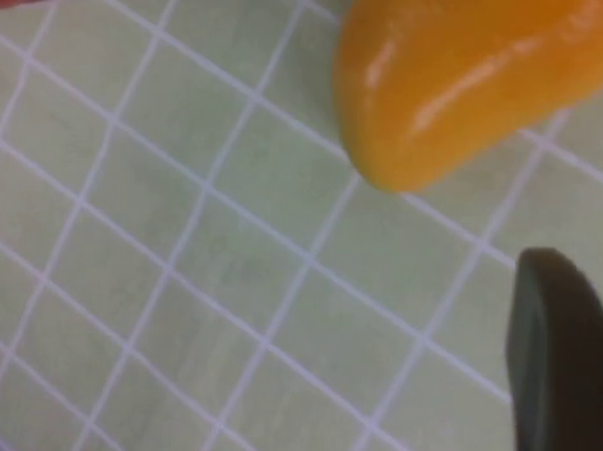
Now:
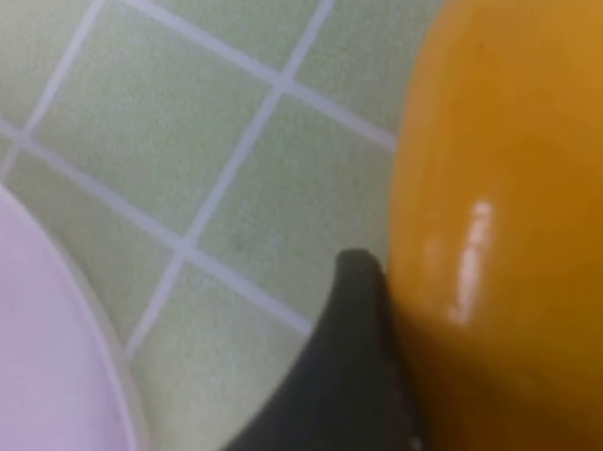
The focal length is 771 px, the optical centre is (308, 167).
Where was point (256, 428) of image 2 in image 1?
on the gripper
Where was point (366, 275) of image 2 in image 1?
on the gripper
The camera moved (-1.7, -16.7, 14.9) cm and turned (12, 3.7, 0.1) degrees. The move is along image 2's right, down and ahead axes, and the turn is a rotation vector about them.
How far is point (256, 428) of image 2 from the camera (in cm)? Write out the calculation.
In image 1: it moves with the camera, so can't triangulate
Estimated depth ~ 7.0 cm
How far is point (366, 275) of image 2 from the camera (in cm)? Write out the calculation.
In image 1: it moves with the camera, so can't triangulate
Estimated depth ~ 10.4 cm
